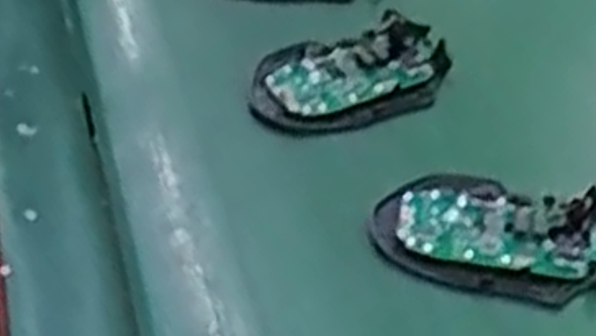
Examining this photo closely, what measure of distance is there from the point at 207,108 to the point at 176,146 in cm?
4.4

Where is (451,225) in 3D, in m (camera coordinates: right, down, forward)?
(0.073, 0.027, 0.557)

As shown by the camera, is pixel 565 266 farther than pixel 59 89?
No

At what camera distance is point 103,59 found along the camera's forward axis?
0.664 metres

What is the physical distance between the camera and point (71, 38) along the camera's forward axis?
0.661 meters

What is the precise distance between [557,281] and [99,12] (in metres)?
0.330

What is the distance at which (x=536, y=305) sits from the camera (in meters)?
0.532

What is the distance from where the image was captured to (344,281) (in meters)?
0.543

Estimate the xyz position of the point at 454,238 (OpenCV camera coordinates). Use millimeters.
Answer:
(74, 33, 553)

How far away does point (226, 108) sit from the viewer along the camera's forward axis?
0.640 m

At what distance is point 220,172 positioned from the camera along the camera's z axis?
1.947 ft

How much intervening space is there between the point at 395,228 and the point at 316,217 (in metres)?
0.041

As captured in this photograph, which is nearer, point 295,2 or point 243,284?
point 243,284

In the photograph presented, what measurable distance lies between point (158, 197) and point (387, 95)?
14.5cm

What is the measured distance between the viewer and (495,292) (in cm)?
53.7

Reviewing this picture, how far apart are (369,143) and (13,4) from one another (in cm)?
22.9

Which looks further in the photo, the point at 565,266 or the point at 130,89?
the point at 130,89

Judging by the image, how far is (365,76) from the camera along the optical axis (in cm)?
64.4

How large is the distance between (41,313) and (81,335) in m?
0.020

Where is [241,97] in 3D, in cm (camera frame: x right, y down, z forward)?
(-3.1, -3.9, 64.5)

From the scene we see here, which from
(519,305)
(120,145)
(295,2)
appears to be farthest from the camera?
(295,2)

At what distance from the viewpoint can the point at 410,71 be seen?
2.142 feet

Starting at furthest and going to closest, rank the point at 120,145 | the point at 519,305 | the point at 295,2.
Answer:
the point at 295,2, the point at 120,145, the point at 519,305
